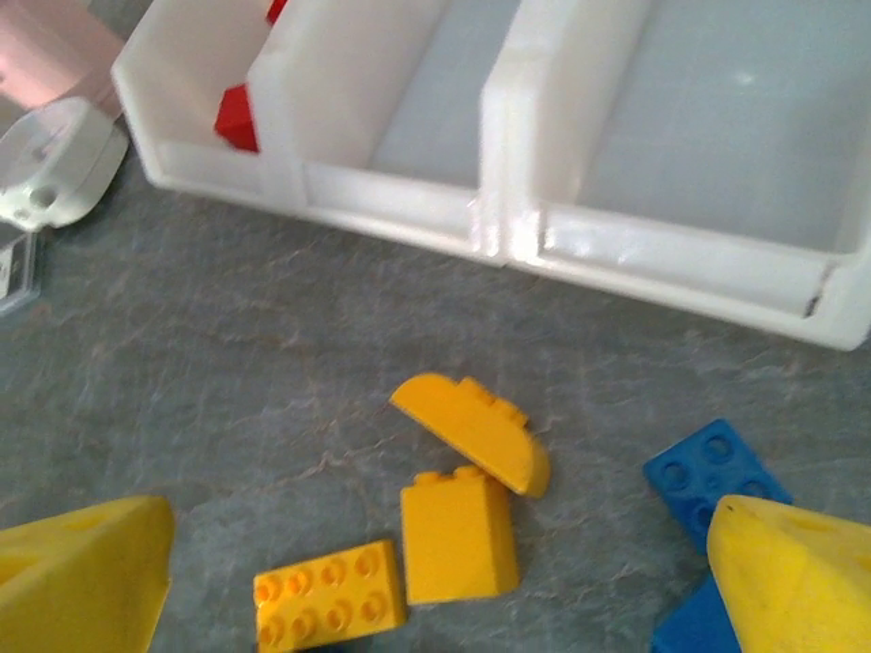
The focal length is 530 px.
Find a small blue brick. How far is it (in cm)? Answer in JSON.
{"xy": [712, 465], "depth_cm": 17.1}
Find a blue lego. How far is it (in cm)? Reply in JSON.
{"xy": [697, 626], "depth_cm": 14.8}
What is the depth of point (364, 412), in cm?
24.8
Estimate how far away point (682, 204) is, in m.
0.222
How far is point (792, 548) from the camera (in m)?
0.073
